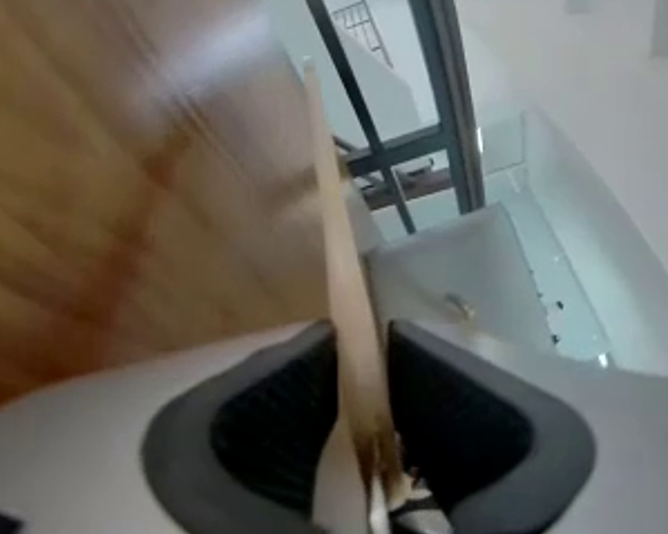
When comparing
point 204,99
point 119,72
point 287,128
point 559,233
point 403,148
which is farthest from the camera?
point 559,233

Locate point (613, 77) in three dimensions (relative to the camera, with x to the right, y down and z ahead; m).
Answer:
(2.768, -1.663, 2.297)

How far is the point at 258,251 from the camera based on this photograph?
0.879ft

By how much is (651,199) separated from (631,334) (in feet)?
5.397

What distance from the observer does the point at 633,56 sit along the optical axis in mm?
2205

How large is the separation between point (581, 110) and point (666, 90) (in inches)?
34.06

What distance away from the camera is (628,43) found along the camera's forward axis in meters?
2.363

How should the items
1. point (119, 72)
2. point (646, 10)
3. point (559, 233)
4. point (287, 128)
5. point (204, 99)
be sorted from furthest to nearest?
1. point (559, 233)
2. point (646, 10)
3. point (287, 128)
4. point (204, 99)
5. point (119, 72)

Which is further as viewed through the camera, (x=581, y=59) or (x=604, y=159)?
(x=581, y=59)

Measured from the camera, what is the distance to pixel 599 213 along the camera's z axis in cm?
248.4

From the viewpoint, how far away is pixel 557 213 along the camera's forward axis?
3.738 m

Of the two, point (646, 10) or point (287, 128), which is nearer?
point (287, 128)

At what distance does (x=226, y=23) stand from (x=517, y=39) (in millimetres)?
4594

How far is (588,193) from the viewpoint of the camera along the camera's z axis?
2548 millimetres

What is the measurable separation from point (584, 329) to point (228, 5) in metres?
4.405

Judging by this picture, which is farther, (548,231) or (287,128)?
(548,231)

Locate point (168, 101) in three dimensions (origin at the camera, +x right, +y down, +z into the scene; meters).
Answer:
(-0.107, -0.097, 0.183)

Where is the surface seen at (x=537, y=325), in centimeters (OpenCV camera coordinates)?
(27.4, 9.3, 43.4)

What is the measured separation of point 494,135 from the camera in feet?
12.924

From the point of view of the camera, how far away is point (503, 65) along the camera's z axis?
124.54 inches

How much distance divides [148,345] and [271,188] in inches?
7.72

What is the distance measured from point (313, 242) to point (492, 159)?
4.674m

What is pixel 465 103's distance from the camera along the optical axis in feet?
2.097
